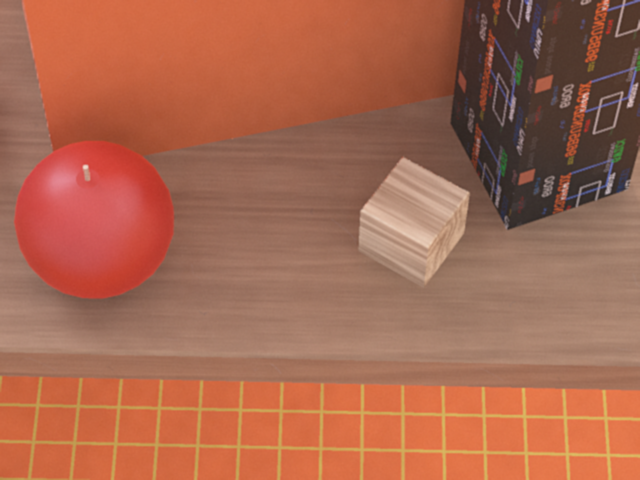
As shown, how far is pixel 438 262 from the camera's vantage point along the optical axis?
958 millimetres

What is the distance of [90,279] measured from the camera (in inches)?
35.73

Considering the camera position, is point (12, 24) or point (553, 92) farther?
point (12, 24)

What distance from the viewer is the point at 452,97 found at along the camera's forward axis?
1023 millimetres

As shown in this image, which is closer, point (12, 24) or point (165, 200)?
point (165, 200)

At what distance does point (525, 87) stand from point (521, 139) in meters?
0.037

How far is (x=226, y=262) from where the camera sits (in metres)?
0.965

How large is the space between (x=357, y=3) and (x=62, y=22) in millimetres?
151

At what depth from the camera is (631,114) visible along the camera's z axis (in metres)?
0.926

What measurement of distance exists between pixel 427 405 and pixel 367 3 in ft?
2.990

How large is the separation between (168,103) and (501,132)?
17.5 centimetres

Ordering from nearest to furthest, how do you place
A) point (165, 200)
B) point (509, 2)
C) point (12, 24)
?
point (509, 2) < point (165, 200) < point (12, 24)

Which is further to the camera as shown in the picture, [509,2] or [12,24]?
[12,24]

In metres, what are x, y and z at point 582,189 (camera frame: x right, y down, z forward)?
(0.138, -0.027, 0.971)

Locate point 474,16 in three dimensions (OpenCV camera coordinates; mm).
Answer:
(77, -111, 917)

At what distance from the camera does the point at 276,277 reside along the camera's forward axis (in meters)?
0.960

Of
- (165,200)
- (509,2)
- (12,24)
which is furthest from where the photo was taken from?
(12,24)

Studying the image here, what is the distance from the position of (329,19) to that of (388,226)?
0.110m

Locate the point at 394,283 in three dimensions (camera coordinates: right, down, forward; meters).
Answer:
(0.039, 0.023, 0.959)

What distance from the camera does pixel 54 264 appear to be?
0.905 metres

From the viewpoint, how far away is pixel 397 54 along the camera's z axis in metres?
0.980

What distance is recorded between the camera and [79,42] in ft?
2.977

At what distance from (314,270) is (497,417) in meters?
0.864
